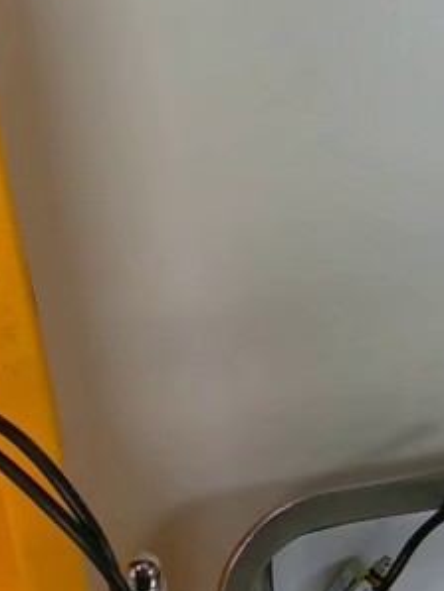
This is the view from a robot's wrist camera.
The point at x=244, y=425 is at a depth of 26.5 cm.
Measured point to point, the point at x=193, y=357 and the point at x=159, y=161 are 6.4 cm apart.
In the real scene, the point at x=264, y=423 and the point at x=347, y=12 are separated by 13.5 cm, point to point.
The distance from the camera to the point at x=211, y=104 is 25.3 cm.
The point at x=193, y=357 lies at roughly 25.9 cm from the camera.
